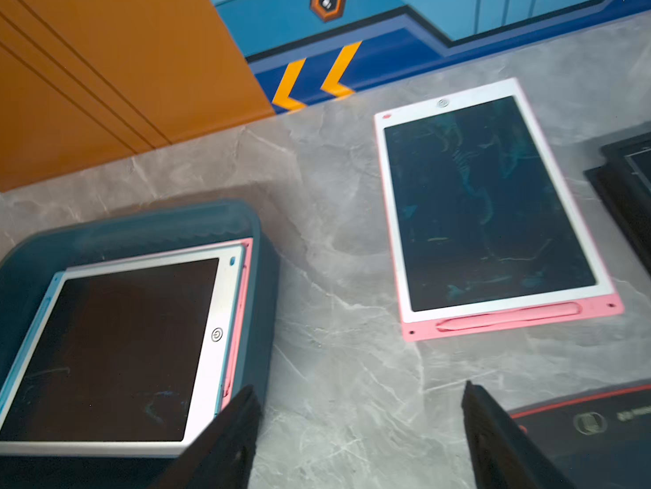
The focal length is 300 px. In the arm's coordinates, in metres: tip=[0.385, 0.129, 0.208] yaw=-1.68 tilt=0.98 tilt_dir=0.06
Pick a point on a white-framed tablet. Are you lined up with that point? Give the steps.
White-framed tablet: pixel (113, 385)
Going straight down, the gripper lands at: (416, 403)
Gap right in the image ≈ -0.308 m
Gap up in the image ≈ 0.012 m
Image right, in the arm's axes = (cos(yaw), sin(yaw)) = (cos(-1.68), sin(-1.68)) = (-0.109, -0.994)
Image up, in the arm's axes = (-sin(yaw), cos(yaw)) = (0.994, -0.109)
Move = gap right × image right + gap up × image up = -0.308 × (-0.109, -0.994) + 0.012 × (0.994, -0.109) = (0.045, 0.305) m
New position = tip + move = (0.385, 0.129) + (0.045, 0.305) = (0.430, 0.434) m
Distance to move = √(0.045² + 0.305²) = 0.308 m
Lined up (within 0.02 m)? 0.308 ≥ 0.02, so no
